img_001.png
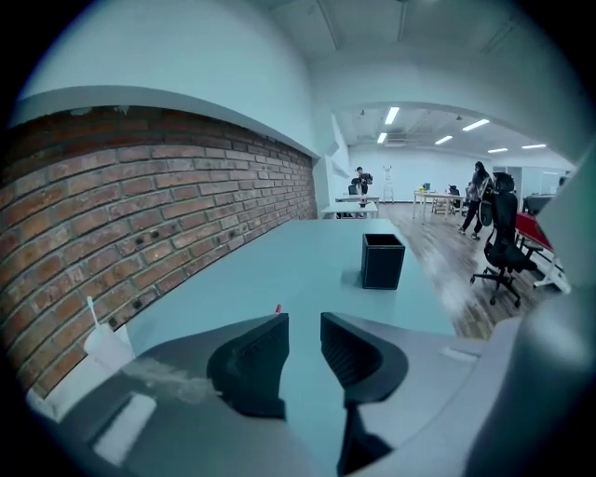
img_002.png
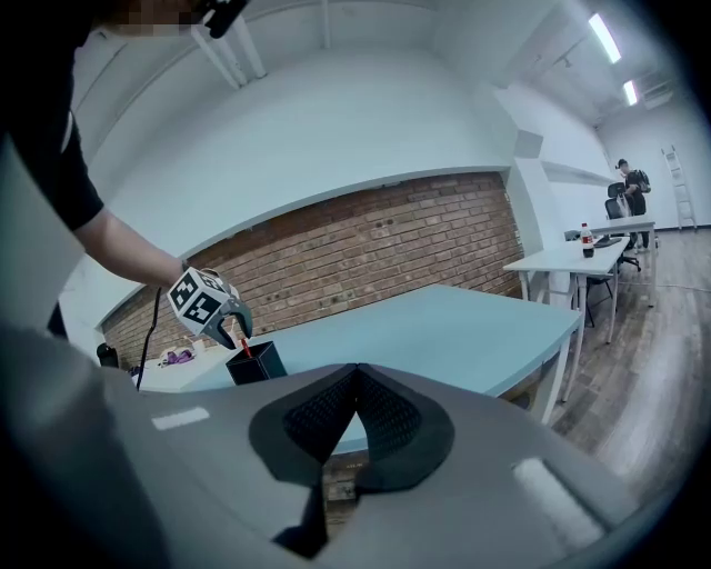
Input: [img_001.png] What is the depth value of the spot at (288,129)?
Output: 88.0 centimeters
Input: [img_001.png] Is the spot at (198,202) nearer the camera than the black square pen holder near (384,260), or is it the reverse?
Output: the black square pen holder near (384,260)
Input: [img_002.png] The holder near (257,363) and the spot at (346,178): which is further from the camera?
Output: the spot at (346,178)
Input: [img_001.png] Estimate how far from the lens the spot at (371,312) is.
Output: 25.9 centimeters
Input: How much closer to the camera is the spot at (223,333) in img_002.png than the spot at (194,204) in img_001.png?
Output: 18.5 centimeters
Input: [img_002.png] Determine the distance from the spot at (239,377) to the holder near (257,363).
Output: 6.1 centimeters
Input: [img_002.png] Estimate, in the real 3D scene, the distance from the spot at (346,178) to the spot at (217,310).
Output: 84.2 centimeters
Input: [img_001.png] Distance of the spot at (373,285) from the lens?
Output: 31.5 centimeters
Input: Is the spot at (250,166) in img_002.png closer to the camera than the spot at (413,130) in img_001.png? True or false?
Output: true
